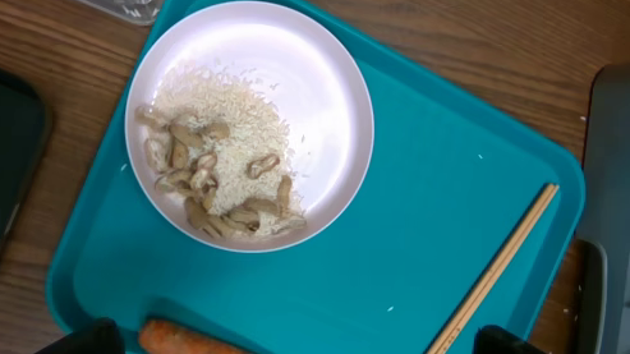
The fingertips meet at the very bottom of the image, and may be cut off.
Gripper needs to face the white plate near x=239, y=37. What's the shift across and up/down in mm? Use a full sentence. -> You point straight at the white plate after moving 45 millimetres left and 41 millimetres up.
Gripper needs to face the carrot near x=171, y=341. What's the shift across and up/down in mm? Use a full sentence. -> You point straight at the carrot after moving 93 millimetres left and 159 millimetres down.
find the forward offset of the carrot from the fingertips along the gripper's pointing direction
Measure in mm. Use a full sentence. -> Projected onto the approach axis, the distance from the fingertips to the carrot comes to 155 millimetres.
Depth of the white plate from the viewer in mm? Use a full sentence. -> The white plate has a depth from the camera of 313 millimetres.
